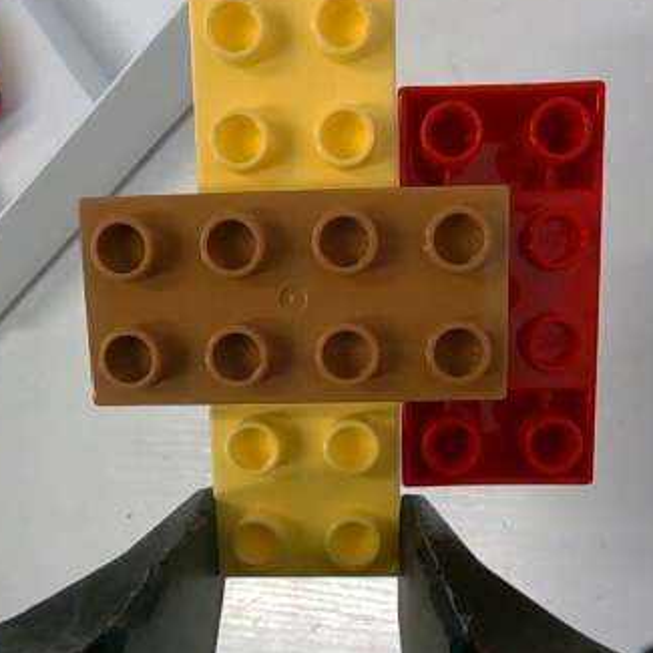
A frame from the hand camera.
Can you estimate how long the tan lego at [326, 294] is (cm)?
It measures roughly 6.1 cm.
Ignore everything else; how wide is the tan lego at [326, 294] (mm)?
The tan lego at [326, 294]: about 30 mm.
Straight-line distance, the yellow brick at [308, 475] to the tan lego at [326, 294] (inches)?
I'd say 1.4 in.
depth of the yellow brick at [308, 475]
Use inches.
About 5.2 in from the camera.
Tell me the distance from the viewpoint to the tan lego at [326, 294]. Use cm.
Its depth is about 11.1 cm.
